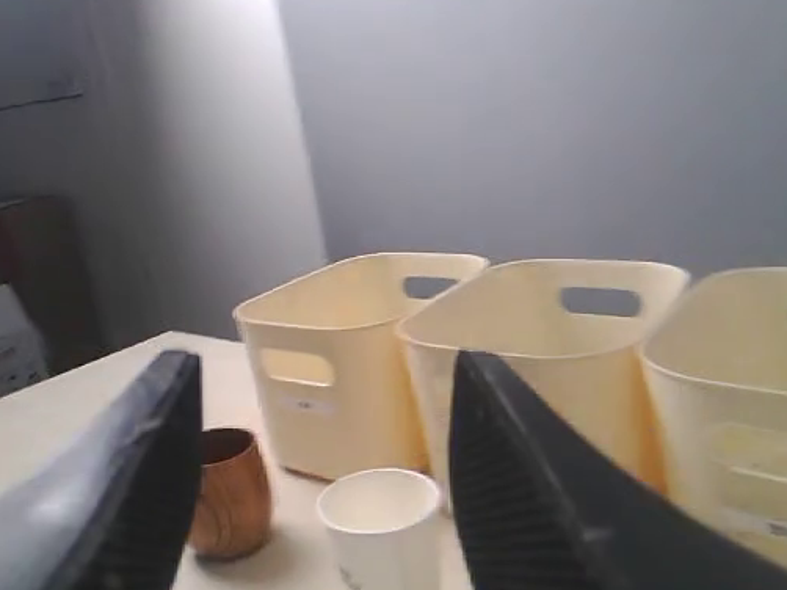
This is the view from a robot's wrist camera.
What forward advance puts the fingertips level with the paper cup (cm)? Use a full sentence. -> The gripper's remaining advance to be level with the paper cup is 23.6 centimetres.
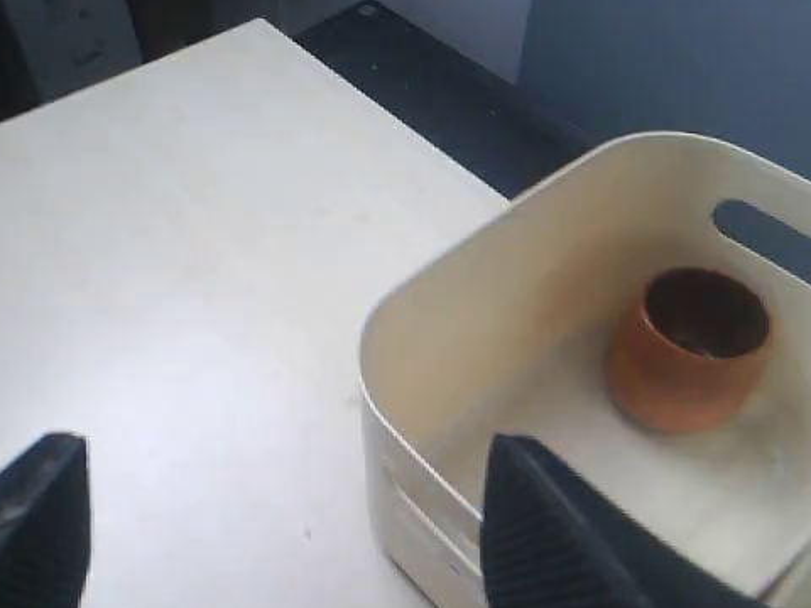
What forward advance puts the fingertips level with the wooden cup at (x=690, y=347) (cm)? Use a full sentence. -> The gripper's remaining advance to be level with the wooden cup at (x=690, y=347) is 29.8 centimetres.
